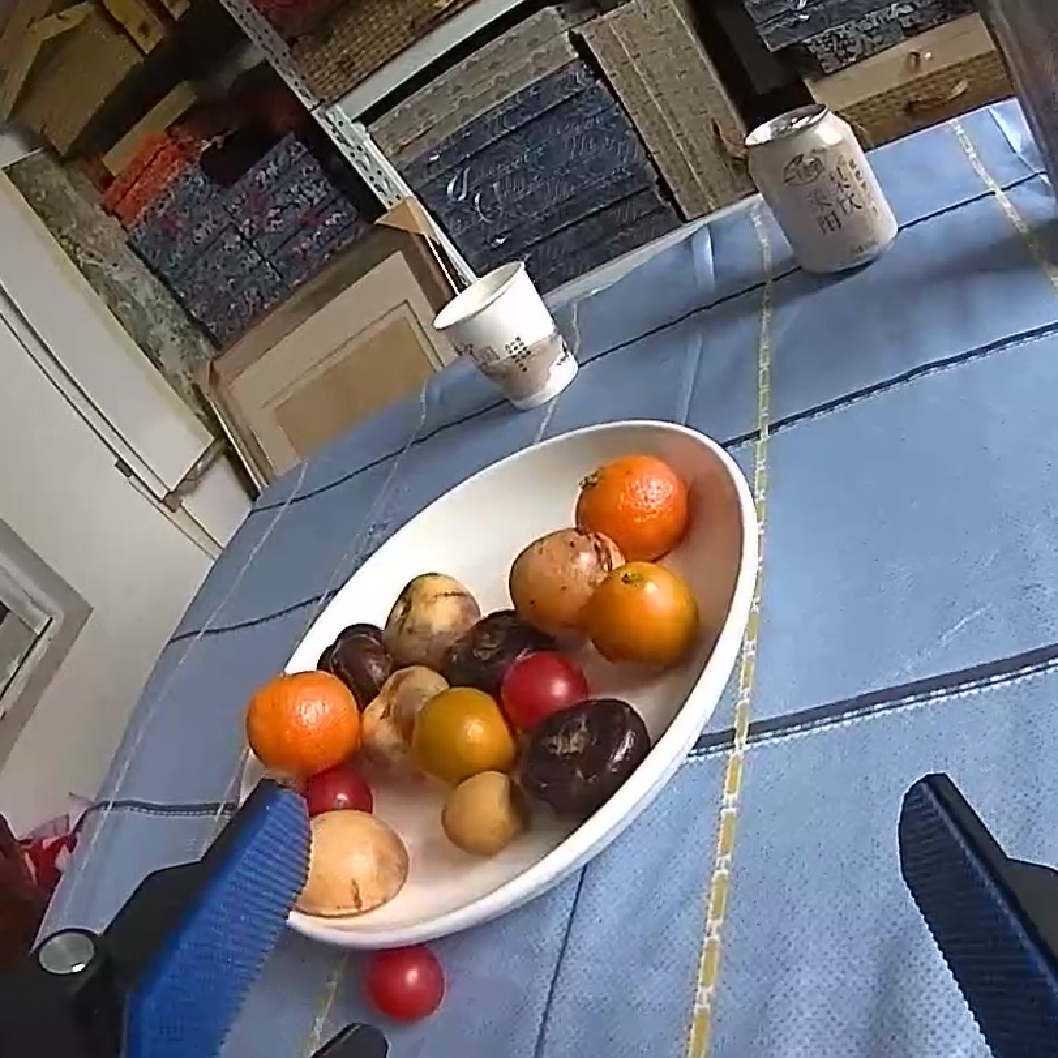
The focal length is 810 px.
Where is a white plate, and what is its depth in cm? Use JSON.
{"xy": [468, 534], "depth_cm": 41.0}
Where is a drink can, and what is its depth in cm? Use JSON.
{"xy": [809, 168], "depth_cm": 38.6}
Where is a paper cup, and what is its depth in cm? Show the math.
Location: (505, 328)
Edge pixels: (477, 364), (549, 316)
Apparent size = sqrt((549 - 477)^2 + (364 - 316)^2) = 87 px
True size: about 5.7 cm
Depth = focal length * true size / apparent size = 810 * 5.7 / 87 = 53.1 cm
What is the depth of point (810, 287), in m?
0.440
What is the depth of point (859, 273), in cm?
42.2
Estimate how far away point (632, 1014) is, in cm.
20.1
